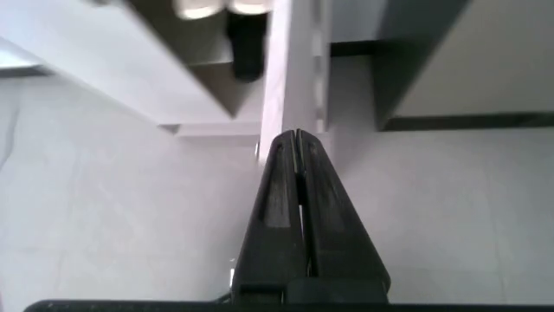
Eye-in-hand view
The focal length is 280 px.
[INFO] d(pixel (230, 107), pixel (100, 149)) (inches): 26
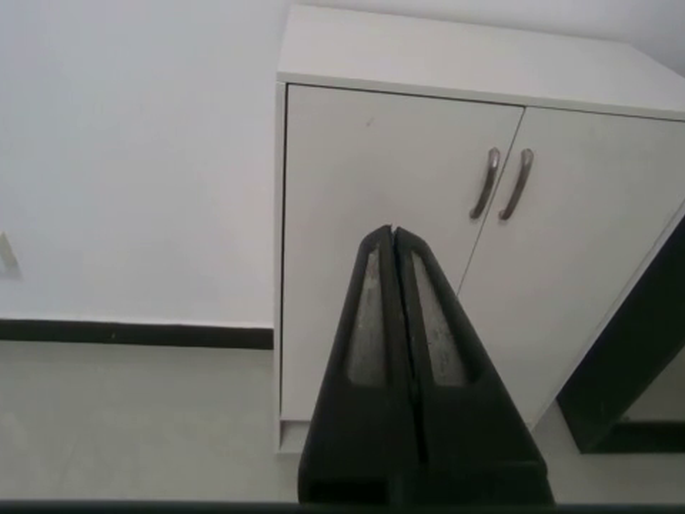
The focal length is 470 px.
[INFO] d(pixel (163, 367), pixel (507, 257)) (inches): 36
